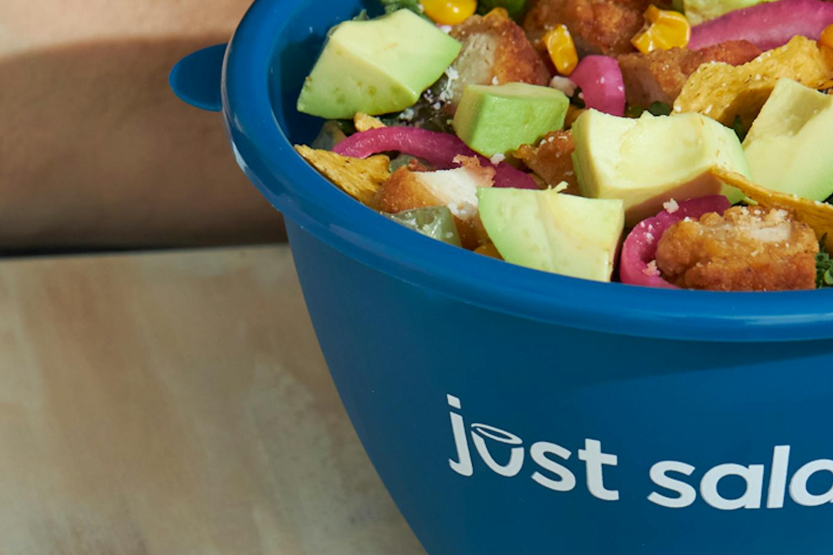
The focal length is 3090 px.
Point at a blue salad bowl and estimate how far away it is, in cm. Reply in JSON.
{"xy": [698, 397], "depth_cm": 61.6}
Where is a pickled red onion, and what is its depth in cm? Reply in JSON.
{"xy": [811, 29], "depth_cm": 68.9}
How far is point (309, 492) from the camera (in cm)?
76.2
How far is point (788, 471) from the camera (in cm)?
63.1
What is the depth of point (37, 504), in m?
0.75
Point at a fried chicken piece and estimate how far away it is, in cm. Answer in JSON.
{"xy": [741, 251], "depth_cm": 61.5}
